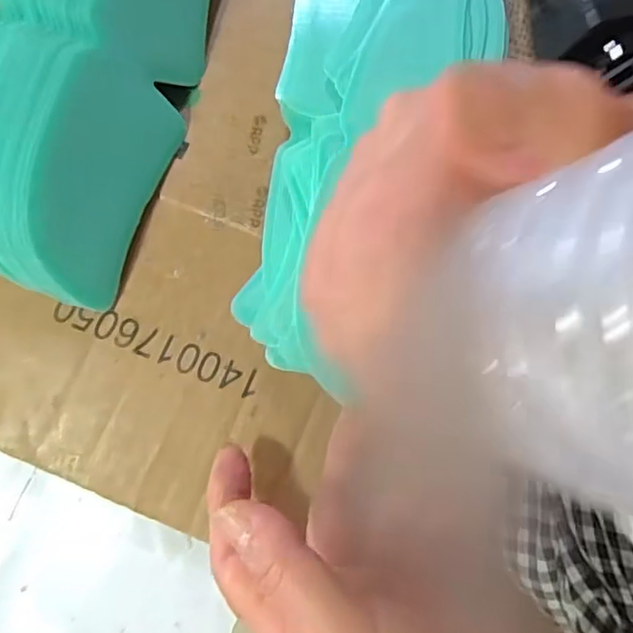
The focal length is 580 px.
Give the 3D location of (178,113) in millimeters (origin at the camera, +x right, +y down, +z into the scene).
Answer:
(-74, -110, 309)

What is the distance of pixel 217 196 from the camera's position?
0.306 m

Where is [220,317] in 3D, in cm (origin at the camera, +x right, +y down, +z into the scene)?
(-4.7, -0.1, 29.5)

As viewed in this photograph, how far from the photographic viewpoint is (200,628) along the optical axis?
0.917 ft

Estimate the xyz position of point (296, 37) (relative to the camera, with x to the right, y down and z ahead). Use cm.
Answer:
(-1.0, -14.6, 28.9)

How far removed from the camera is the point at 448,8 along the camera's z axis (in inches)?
11.70

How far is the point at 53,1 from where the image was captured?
28.0 cm

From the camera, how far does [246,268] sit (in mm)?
299

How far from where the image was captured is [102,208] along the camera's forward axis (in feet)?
0.965

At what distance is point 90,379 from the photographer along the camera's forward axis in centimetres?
29.2

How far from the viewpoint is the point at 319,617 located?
0.189 metres

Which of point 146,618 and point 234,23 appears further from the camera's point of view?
point 234,23

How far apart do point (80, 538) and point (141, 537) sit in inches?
1.12

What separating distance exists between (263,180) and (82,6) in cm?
12.0

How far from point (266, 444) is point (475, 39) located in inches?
9.45

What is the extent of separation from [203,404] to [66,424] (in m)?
0.064

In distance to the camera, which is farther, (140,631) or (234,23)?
(234,23)

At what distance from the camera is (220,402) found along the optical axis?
0.939 feet

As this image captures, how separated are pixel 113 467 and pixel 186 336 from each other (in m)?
0.067

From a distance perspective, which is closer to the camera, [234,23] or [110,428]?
[110,428]

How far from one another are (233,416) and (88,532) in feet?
0.278
